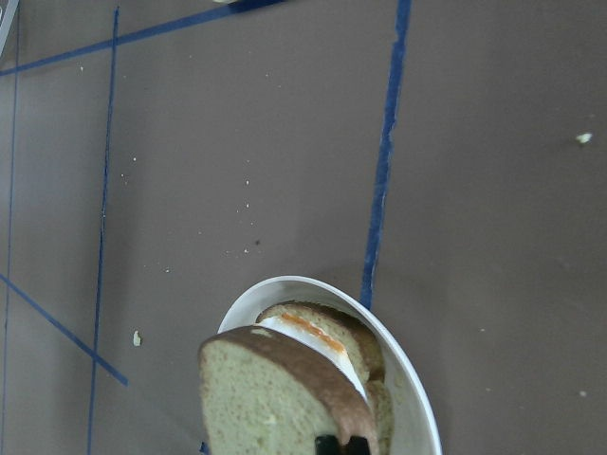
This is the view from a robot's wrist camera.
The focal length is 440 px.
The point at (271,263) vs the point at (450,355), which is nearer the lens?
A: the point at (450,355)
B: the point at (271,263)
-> A
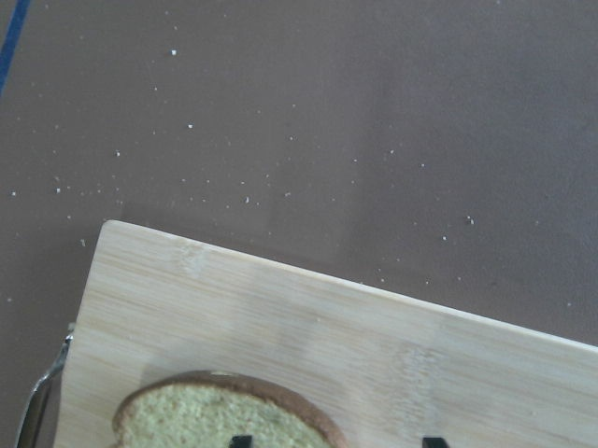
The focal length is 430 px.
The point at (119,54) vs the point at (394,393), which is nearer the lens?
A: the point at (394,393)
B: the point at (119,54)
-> A
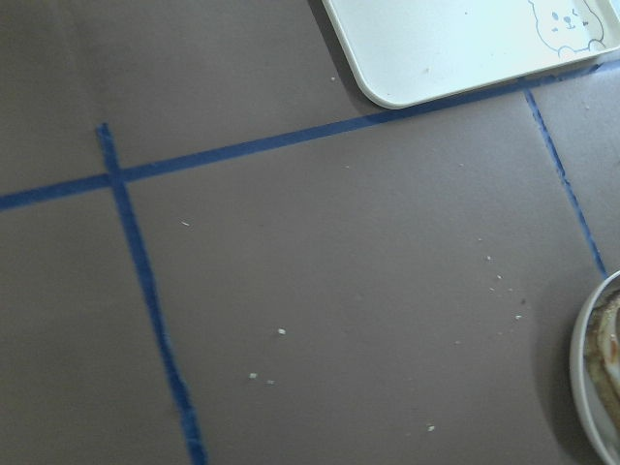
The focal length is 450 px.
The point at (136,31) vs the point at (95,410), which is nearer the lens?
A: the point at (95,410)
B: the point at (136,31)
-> A
